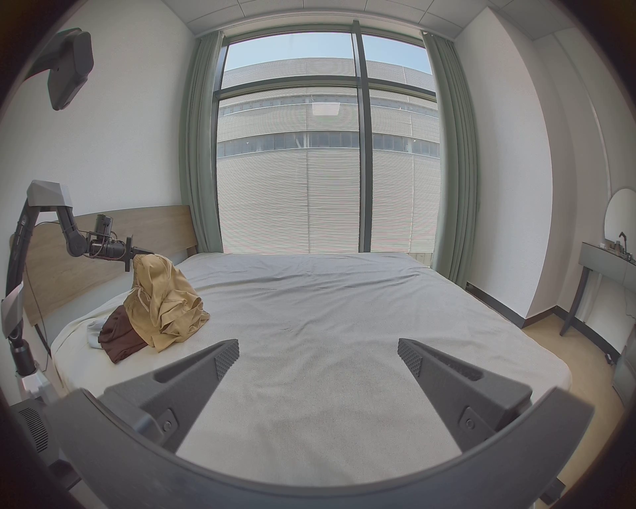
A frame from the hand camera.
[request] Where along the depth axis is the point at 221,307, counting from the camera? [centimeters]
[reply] It's roughly 64.9 centimeters from the lens.
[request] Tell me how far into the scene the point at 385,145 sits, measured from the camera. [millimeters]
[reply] About 1314 millimeters.
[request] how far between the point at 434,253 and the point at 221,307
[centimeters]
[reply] Around 174.3 centimeters.
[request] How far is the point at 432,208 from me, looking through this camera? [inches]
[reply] Its depth is about 56.4 inches.
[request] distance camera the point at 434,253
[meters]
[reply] Somewhere near 1.455 meters.
